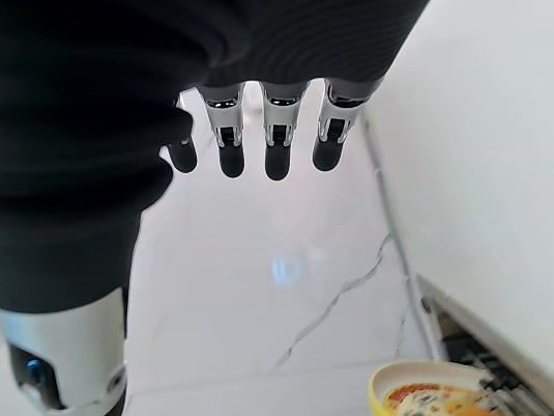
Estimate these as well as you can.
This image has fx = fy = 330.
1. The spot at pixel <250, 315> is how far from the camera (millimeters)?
Looks like 666 millimeters.
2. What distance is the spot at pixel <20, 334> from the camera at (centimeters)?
Approximately 6.4 centimeters.
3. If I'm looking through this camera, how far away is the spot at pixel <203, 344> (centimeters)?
67.4 centimeters, roughly.
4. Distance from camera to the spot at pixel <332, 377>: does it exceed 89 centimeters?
no
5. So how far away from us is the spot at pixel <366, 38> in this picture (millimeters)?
That's 77 millimeters.
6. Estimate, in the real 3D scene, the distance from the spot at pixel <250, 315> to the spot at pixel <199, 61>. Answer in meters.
I'd say 0.658 meters.
